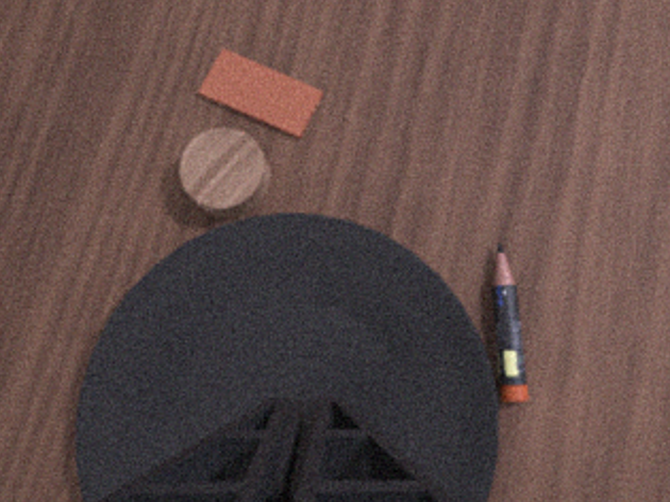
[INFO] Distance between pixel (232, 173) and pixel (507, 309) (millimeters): 181
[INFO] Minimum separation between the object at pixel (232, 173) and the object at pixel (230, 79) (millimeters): 17
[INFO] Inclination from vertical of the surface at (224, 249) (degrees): 72
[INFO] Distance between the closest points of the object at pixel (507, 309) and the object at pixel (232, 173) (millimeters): 147
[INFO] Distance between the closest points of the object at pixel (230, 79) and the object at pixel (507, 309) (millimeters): 142
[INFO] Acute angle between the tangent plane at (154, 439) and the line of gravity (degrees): 71
